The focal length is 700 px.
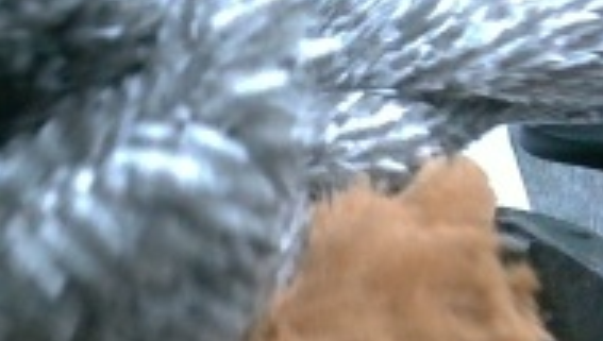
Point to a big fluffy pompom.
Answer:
(46, 122)

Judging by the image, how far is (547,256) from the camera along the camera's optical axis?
0.299 ft

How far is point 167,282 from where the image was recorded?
6.1 cm

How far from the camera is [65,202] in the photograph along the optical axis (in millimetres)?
58

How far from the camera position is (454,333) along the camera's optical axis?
3.09 inches

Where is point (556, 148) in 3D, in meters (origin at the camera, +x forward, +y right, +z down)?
(0.377, 0.124, -0.010)

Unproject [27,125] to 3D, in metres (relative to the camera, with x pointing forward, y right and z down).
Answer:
(0.061, -0.025, -0.004)

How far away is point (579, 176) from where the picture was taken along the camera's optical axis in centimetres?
124.0

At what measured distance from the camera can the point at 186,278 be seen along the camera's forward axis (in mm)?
62

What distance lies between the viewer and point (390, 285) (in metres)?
0.078

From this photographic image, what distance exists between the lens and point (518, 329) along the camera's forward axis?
0.270 ft
